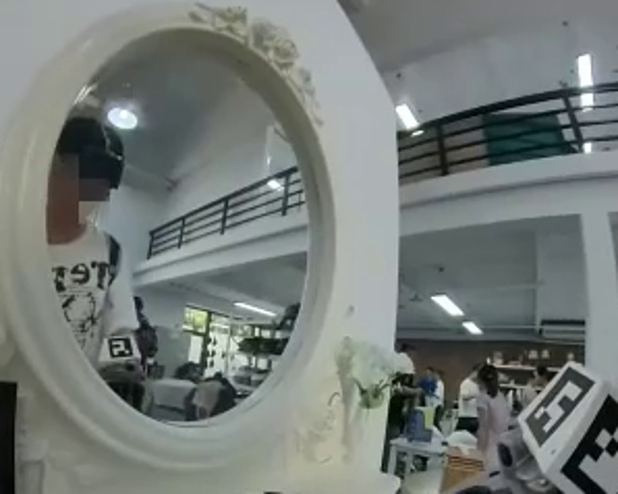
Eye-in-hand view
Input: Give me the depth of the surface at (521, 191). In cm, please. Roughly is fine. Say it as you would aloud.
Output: Two hundred seventy-six centimetres
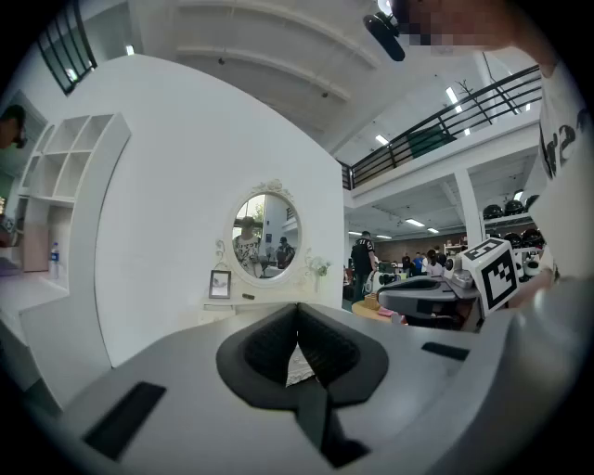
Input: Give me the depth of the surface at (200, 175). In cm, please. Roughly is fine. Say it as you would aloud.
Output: Seventy-eight centimetres
